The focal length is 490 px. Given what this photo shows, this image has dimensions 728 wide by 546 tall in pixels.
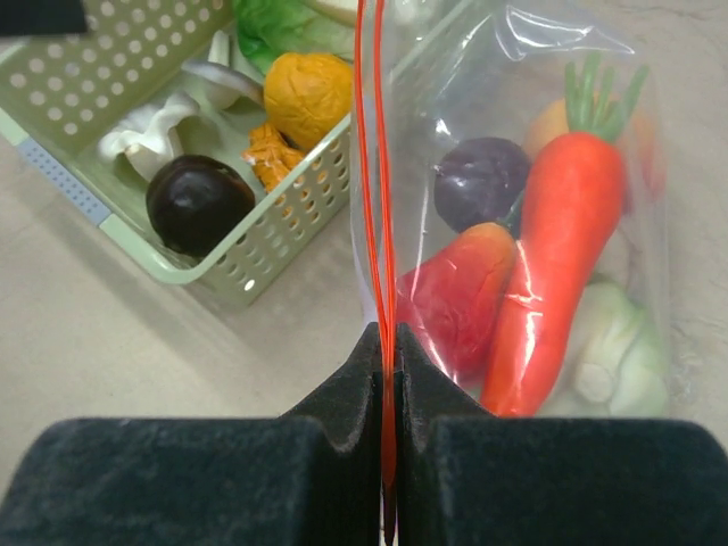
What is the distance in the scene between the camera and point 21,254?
36.5cm

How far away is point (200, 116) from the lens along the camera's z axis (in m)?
0.38

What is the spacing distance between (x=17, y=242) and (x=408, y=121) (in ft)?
0.97

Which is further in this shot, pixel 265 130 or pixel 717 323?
pixel 265 130

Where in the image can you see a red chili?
(460,298)

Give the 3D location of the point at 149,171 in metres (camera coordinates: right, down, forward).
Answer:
(-0.136, -0.065, 0.321)

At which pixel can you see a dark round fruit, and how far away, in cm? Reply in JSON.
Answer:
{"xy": [196, 203], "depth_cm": 29.2}

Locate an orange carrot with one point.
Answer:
(564, 250)

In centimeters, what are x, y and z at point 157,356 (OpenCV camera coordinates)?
(-13.3, 5.4, 32.4)

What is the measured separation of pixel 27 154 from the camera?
0.936ft

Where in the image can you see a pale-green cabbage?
(613, 341)

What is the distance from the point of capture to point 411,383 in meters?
0.09

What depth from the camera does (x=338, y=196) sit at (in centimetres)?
32.0

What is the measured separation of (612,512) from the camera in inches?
1.15

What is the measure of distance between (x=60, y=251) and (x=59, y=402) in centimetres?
10.7

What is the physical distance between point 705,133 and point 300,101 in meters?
0.28

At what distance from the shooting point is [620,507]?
0.03m

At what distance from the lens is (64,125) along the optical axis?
362mm

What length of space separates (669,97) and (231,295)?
0.33 metres

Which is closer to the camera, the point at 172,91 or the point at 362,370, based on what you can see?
the point at 362,370

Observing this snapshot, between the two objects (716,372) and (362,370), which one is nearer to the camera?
(362,370)
